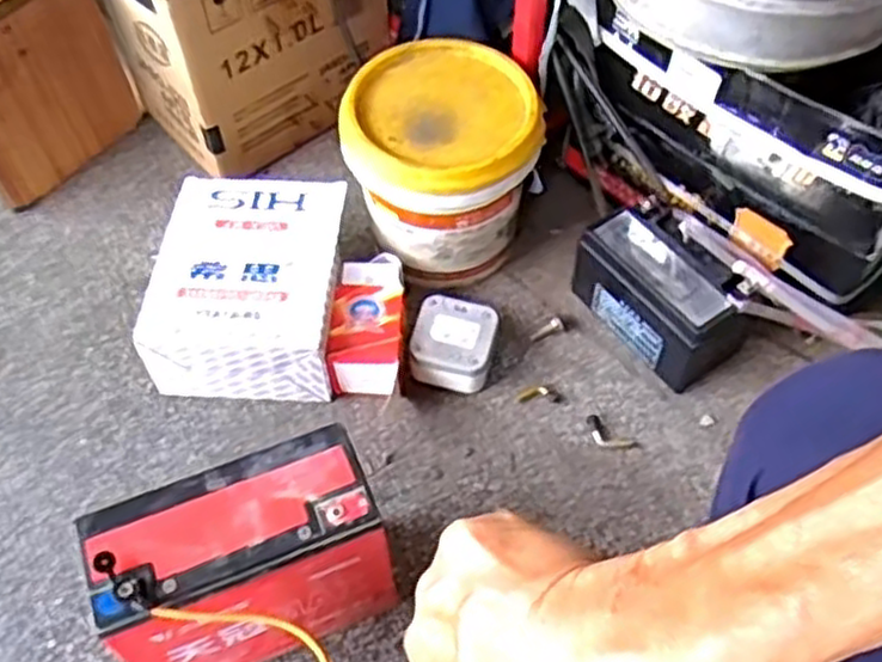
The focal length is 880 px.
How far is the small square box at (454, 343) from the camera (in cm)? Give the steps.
Edge pixels: (462, 299), (441, 388)
Physical size ≈ 8.3 cm
Size in pixels = √((462 − 441)² + (388 − 299)²) = 91 px
Distance from the camera = focal length × physical size / size in pixels = 880 × 8.3 / 91 = 80.3 cm
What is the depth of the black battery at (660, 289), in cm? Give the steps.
Edge pixels: (591, 225), (726, 360)
Physical size ≈ 17.2 cm
Size in pixels = √((726 − 591)² + (360 − 225)²) = 191 px
Distance from the camera = focal length × physical size / size in pixels = 880 × 17.2 / 191 = 79.2 cm
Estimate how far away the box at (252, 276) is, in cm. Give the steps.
Edge pixels: (241, 179), (241, 400)
Physical size ≈ 20.2 cm
Size in pixels = 400 − 179 = 221 px
Distance from the camera = focal length × physical size / size in pixels = 880 × 20.2 / 221 = 80.4 cm
